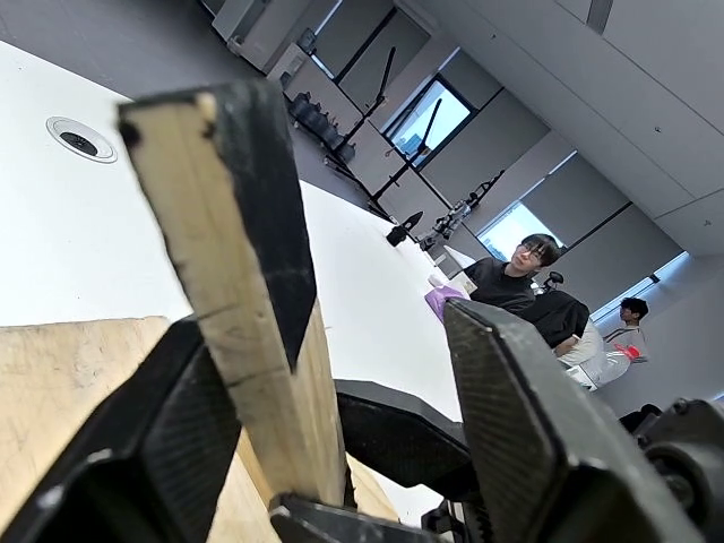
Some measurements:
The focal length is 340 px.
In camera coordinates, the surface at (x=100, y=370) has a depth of 17.0 centimetres.
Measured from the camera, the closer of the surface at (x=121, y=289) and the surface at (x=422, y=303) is the surface at (x=121, y=289).
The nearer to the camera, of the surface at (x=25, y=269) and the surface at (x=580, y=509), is the surface at (x=580, y=509).
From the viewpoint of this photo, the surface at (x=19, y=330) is 15.6 centimetres away.
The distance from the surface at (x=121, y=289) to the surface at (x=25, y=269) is 5.4 centimetres.
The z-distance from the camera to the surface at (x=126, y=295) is 25.2 centimetres.
